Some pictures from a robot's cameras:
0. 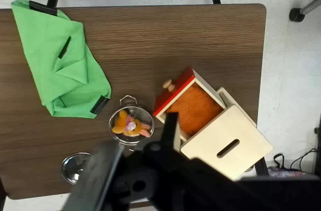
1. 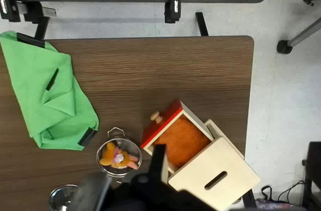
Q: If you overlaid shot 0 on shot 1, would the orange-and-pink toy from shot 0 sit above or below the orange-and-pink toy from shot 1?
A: above
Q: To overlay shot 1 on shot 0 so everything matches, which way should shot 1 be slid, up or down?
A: up
